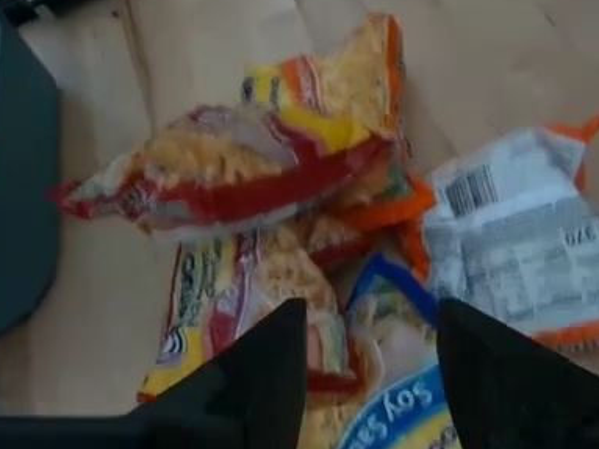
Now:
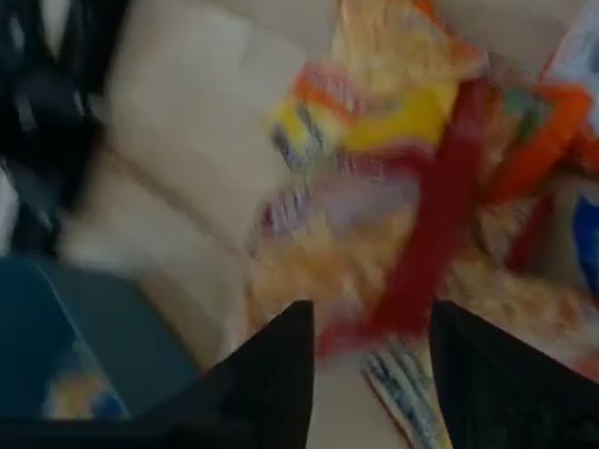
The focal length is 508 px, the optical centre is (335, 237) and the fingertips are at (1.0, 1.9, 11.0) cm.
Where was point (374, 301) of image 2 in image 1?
[219, 186]
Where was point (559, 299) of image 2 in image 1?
[320, 288]
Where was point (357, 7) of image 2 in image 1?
[359, 48]
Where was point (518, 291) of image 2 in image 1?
[305, 268]
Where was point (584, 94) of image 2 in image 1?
[431, 198]
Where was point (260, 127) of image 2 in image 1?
[241, 68]
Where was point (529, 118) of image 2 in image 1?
[395, 188]
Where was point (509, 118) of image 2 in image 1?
[385, 179]
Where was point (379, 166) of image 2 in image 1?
[286, 136]
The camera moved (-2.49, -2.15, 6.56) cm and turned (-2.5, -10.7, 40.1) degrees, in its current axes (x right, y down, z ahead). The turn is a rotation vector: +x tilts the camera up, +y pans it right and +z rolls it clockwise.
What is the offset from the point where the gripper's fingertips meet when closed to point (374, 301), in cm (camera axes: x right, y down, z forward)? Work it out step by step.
Match in image 1: (219, 186)
Lens distortion: small
Without the rotation = (219, 186) rotated by (2.5, 10.7, -40.1) degrees = (296, 220)
Disparity in y = 220 − 301 = -81 px
Pixels from centre = 220 − 237 = -17 px
Depth = (focal length × move down − pixels from centre × move ahead) / disparity = (508 × (-2.15) − (-17) × 6.56) / (-81) = (-1092.2 − (-111.52)) / (-81) = -980.68 / (-81) = 12.1 cm
Right of the camera = (x − centre x) × depth / focal length = (374 − 335) × 12.1 / 508 = 0.9 cm
Down from the camera = (y − centre y) × depth / focal length = (301 − 237) × 12.1 / 508 = 1.5 cm
Offset = (right, down, depth) − fingertips = (0.9, 1.5, 12.1) − (1.0, 1.9, 11.0) = (-0.1, -0.4, 1.1) cm
Would the fingertips close on that exact spot? maybe
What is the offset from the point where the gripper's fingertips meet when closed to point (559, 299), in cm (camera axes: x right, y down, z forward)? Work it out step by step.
Match in image 1: (320, 288)
Lens distortion: small
Without the rotation = (320, 288) rotated by (2.5, 10.7, -40.1) degrees = (437, 233)
Disparity in x = 437 − 559 = -122 px
Pixels from centre = 437 − 335 = 102 px
Depth = (focal length × move right − pixels from centre × move ahead) / disparity = (508 × (-2.49) − 102 × 6.56) / (-122) = (-1264.92 − 669.12) / (-122) = -1934.04 / (-122) = 15.9 cm
Right of the camera = (x − centre x) × depth / focal length = (559 − 335) × 15.9 / 508 = 7.0 cm
Down from the camera = (y − centre y) × depth / focal length = (299 − 237) × 15.9 / 508 = 1.9 cm
Offset = (right, down, depth) − fingertips = (7.0, 1.9, 15.9) − (1.0, 1.9, 11.0) = (6.0, 0.0, 4.9) cm
Would the fingertips close on that exact spot? no
